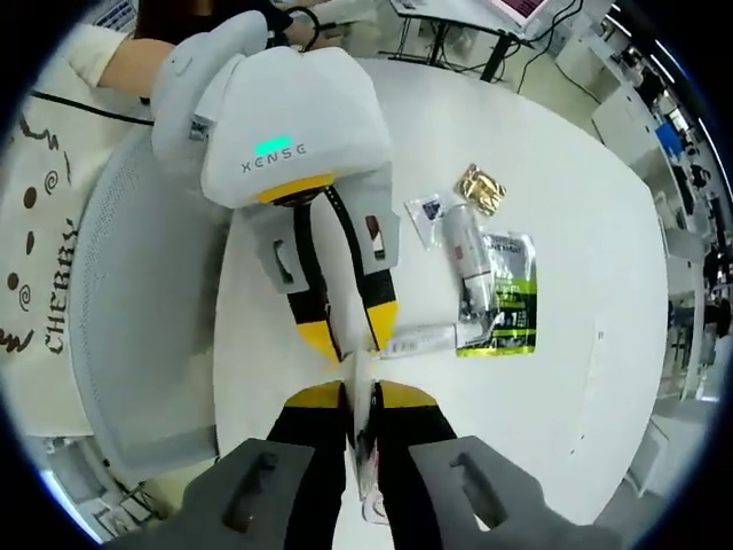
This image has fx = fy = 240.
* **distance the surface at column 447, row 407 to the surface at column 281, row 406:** 19.7 centimeters
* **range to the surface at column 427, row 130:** 30.1 centimeters
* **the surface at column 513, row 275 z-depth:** 26.6 centimeters
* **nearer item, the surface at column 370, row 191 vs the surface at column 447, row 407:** The surface at column 370, row 191
